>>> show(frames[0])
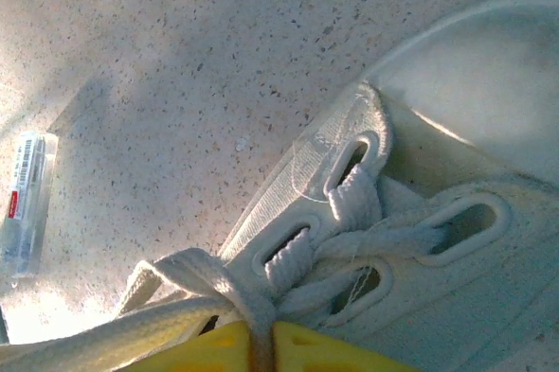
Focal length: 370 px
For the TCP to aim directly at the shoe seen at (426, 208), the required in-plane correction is 0.041 m right and 0.030 m up.
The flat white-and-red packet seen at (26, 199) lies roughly 0.293 m from the fingertips.
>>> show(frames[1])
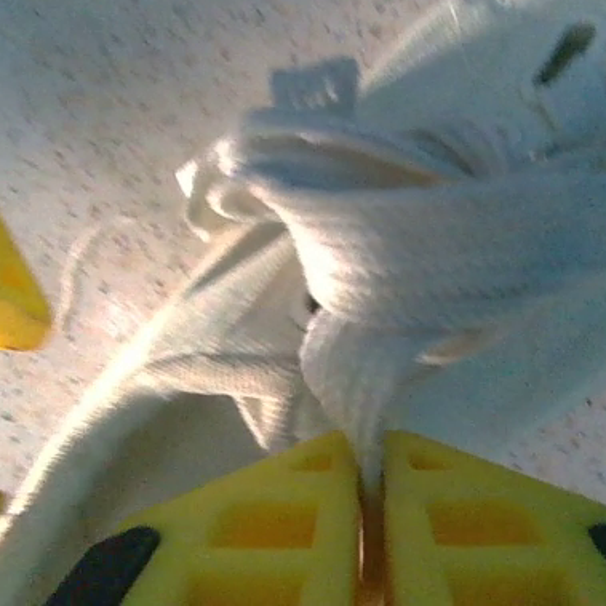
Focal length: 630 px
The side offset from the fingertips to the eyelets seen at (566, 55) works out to 0.040 m right.
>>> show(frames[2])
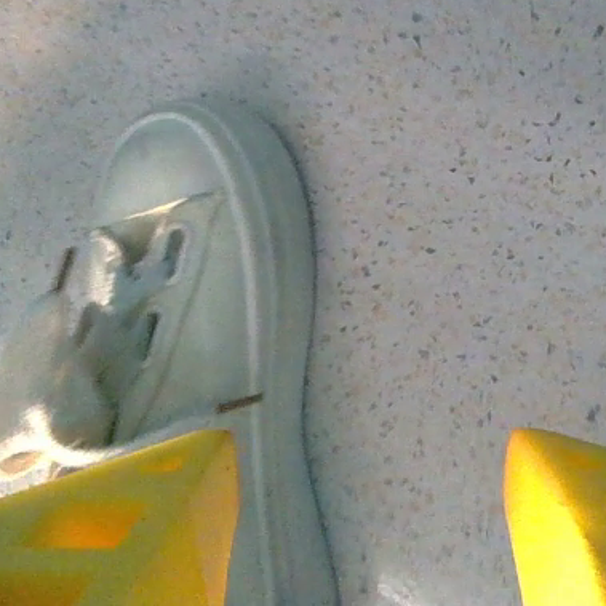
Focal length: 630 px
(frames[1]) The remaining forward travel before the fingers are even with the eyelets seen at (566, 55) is 0.060 m.
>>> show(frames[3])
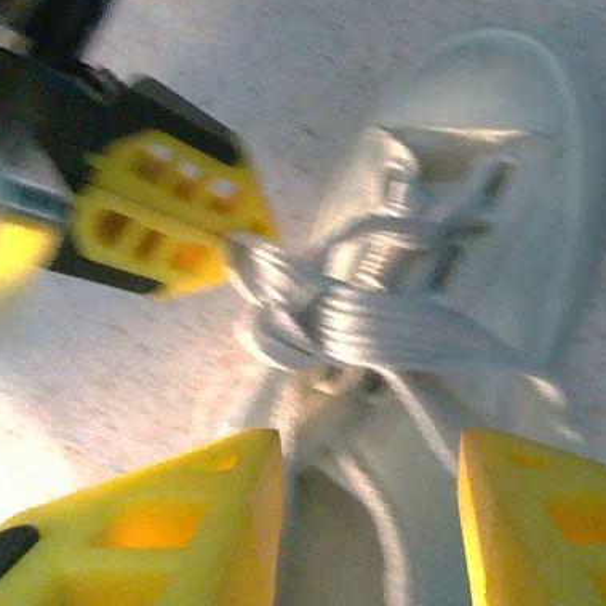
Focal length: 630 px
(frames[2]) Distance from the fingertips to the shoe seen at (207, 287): 0.142 m.
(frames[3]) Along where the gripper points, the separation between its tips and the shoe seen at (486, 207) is 0.108 m.
